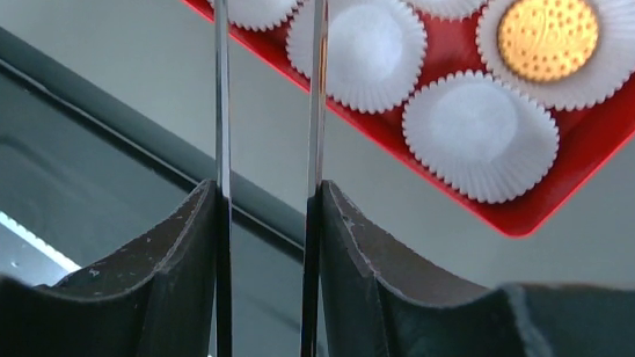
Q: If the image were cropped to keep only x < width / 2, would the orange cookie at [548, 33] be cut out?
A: yes
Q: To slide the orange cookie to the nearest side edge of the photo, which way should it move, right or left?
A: right
